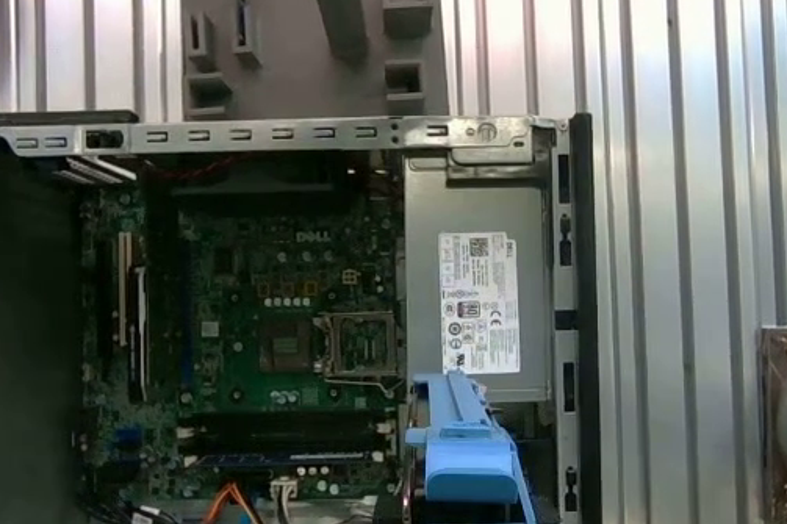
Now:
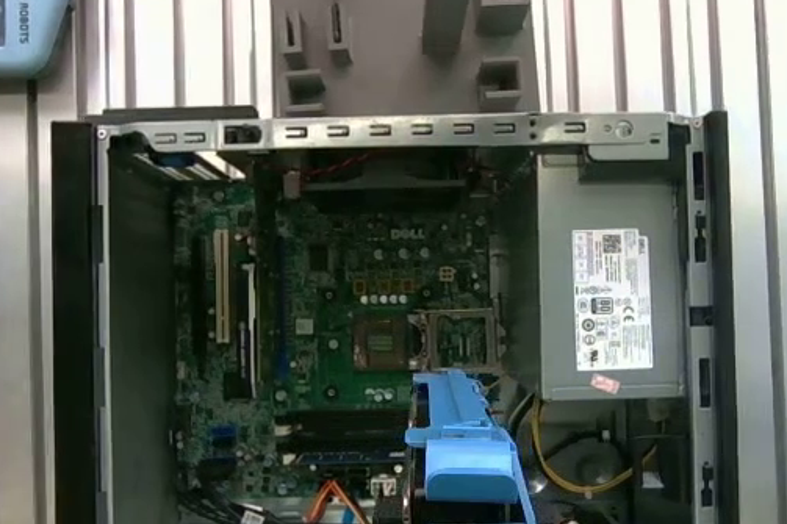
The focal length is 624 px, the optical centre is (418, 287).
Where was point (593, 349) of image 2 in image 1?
[460, 353]
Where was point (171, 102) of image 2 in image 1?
[81, 104]
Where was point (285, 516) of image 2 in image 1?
[189, 519]
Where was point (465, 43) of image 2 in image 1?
[374, 45]
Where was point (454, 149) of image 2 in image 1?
[318, 153]
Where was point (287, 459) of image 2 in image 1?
[188, 461]
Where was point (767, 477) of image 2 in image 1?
[679, 480]
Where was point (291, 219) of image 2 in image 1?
[197, 222]
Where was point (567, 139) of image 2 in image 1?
[429, 143]
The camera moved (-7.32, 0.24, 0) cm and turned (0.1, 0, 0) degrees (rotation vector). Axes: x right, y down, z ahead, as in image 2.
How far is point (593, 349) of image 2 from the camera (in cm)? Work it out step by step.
Same point in image 1: (460, 353)
Lens distortion: small
Corrected for the turn = (460, 353) rotated by (-0.1, 0, 0) degrees = (460, 354)
Parallax in x = 460 - 593 = -133 px
Pixels from centre = 460 - 418 = 42 px
Depth = (focal length * move right - pixels from centre * move ahead) / parallax = (624 * (-7.32) - 42 * 0) / (-133) = (-4567.68 - 0) / (-133) = -4567.68 / (-133) = 34.3 cm
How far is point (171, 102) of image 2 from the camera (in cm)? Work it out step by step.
Same point in image 1: (81, 104)
Lens distortion: small
Corrected for the turn = (81, 104) rotated by (-0.1, 0, 0) degrees = (81, 105)
Parallax in x = 81 - 171 = -90 px
Pixels from centre = 81 - 418 = -337 px
Depth = (focal length * move right - pixels from centre * move ahead) / parallax = (624 * (-7.32) - (-337) * 0) / (-90) = (-4567.68 - 0) / (-90) = -4567.68 / (-90) = 50.8 cm
